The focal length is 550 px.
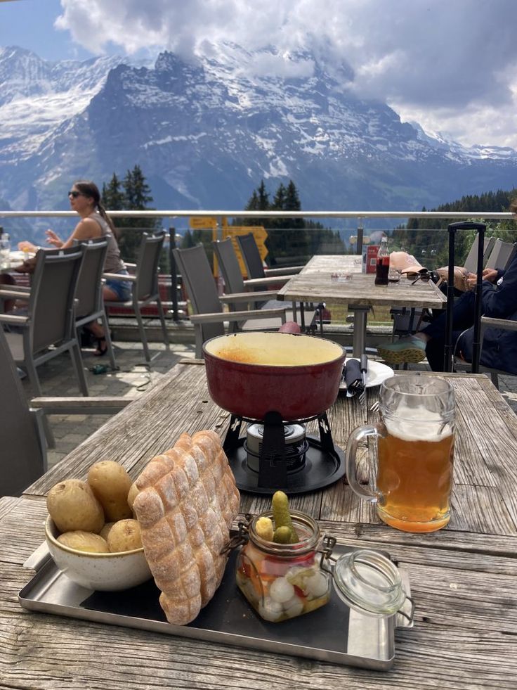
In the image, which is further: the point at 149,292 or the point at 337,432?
the point at 149,292

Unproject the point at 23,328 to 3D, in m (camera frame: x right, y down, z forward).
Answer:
(-1.53, -0.10, 3.60)

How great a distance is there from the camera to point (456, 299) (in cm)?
405

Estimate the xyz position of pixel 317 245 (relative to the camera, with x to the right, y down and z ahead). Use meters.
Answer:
(0.64, -1.09, 6.07)

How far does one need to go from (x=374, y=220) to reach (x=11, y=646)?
230 inches

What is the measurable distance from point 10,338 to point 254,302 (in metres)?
2.15

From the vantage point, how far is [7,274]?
5.18 metres

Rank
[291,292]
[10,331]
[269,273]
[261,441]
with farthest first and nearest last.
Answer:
[269,273], [10,331], [291,292], [261,441]

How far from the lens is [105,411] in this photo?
1.74m

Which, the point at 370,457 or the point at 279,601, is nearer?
the point at 279,601

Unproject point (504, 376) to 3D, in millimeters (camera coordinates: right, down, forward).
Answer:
(2231, 287, 5031)

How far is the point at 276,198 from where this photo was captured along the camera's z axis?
422 inches

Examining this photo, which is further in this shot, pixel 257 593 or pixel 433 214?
pixel 433 214

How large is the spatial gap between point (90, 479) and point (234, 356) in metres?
0.43

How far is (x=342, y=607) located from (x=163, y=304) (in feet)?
19.6

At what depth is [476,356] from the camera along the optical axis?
2359 millimetres

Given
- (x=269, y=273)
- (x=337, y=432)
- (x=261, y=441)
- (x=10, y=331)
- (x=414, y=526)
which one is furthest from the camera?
(x=269, y=273)

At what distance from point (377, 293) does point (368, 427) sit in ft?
8.11

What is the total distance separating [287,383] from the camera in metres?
0.95

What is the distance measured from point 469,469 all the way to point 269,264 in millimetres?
4959

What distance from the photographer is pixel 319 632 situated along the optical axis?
0.65m

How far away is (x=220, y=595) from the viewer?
0.72m

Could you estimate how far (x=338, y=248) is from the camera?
19.5 feet
